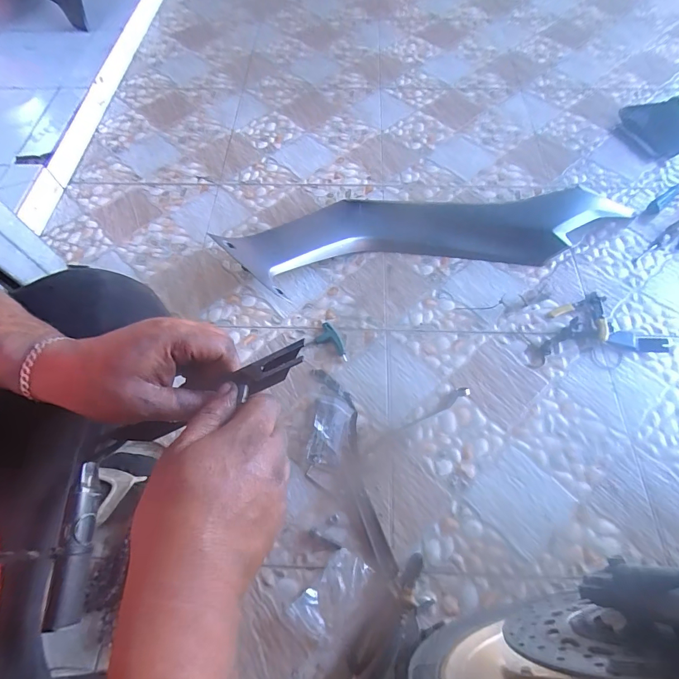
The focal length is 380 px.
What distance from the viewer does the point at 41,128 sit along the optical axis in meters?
1.089

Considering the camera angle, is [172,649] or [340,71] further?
[340,71]

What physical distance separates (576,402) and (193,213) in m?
0.884

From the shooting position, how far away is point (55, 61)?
42.91 inches

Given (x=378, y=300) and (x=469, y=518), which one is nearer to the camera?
(x=469, y=518)

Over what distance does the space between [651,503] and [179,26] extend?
5.470 feet

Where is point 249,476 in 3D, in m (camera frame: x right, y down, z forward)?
(-0.052, 0.080, 0.224)

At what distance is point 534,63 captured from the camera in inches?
43.28

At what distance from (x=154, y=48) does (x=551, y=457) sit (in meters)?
1.467

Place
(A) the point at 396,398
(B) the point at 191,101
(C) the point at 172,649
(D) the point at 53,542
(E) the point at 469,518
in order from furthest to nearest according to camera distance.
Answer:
(B) the point at 191,101
(A) the point at 396,398
(E) the point at 469,518
(D) the point at 53,542
(C) the point at 172,649

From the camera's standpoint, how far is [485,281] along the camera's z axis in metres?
0.790

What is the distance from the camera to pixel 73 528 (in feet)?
1.005

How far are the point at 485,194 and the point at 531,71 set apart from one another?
1.639ft

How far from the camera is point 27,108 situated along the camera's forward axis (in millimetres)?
1106

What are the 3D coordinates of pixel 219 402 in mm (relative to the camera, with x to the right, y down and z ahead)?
(-83, 44, 265)

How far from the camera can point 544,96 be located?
3.531 ft

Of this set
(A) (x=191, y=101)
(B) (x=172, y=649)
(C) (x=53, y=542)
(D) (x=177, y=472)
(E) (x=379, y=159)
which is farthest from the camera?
(A) (x=191, y=101)

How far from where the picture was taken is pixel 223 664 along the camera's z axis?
178 mm

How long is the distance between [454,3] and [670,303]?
1.139m

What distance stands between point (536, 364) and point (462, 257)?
0.874 feet

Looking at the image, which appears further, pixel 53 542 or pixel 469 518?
pixel 469 518

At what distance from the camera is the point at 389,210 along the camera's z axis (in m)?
0.824

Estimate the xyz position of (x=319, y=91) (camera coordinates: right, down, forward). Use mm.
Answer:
(-56, -695, 1075)
